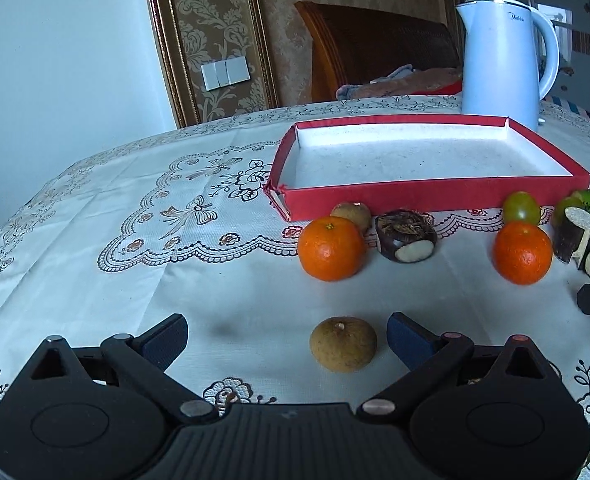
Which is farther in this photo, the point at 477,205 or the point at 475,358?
the point at 477,205

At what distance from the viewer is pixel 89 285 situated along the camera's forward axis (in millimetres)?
226

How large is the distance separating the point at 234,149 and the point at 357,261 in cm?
33.0

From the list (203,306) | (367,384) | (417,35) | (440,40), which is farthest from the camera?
(440,40)

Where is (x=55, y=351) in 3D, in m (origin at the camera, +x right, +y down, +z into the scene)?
(-0.075, 0.035, 0.072)

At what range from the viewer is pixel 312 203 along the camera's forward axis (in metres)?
0.240

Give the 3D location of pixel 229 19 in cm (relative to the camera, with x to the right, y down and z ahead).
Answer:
(-21.7, -74.4, 84.3)

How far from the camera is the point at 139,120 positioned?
82.5 centimetres

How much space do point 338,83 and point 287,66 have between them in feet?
0.720

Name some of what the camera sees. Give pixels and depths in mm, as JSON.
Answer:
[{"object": "white electric kettle", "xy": [503, 57], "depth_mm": 342}, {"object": "shallow red tray", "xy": [420, 200], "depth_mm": 234}, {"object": "small brown longan", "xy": [343, 349], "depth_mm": 130}, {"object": "wooden chair", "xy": [374, 48], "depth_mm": 1307}]

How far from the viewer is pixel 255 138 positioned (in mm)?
479

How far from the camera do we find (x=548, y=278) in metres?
0.159

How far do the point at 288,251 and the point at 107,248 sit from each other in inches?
7.28

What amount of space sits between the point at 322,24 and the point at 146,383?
1.378 meters

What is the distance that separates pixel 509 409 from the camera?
0.165ft

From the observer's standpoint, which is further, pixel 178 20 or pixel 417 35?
pixel 417 35

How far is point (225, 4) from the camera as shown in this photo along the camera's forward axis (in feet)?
2.651

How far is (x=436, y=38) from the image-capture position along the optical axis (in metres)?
1.808
